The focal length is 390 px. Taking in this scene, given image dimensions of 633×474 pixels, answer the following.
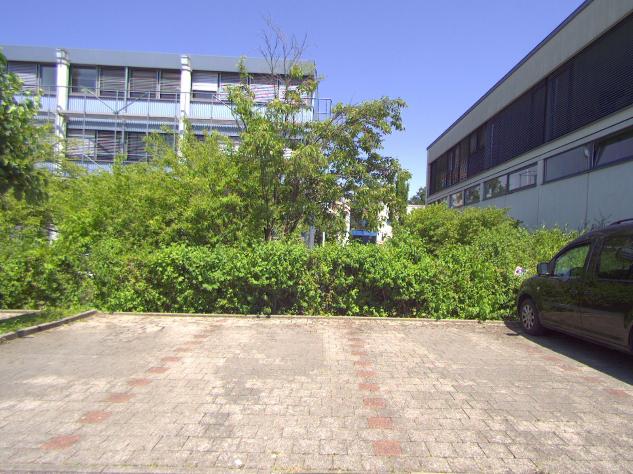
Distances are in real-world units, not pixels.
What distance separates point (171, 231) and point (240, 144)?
7.99ft

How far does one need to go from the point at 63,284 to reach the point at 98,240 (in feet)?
3.52

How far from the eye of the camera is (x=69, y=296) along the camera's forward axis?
8.12m

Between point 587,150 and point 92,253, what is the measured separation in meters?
14.4

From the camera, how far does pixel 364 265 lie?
299 inches

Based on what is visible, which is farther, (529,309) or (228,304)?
(228,304)

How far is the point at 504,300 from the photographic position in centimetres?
795

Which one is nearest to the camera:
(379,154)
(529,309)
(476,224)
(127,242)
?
(529,309)

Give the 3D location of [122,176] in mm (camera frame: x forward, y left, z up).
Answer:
(10631, 5205, 1556)

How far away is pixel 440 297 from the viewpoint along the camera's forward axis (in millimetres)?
8011

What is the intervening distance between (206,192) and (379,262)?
13.2 ft

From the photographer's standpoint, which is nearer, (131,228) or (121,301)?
(121,301)

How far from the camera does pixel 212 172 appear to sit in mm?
8723

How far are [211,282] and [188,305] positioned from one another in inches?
31.3

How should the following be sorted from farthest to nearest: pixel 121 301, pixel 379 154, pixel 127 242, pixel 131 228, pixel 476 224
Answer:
pixel 476 224 > pixel 379 154 > pixel 131 228 > pixel 127 242 > pixel 121 301

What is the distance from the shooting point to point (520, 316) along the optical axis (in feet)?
22.6

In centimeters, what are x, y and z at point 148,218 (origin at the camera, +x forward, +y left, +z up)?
(873, 370, 40)

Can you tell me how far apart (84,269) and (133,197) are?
9.58 ft

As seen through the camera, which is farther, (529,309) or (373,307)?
(373,307)

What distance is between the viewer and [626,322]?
4410mm

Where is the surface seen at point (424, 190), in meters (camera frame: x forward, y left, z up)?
(32.42, -9.05, 3.77)

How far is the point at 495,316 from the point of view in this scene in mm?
8044

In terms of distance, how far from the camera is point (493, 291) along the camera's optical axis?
771cm
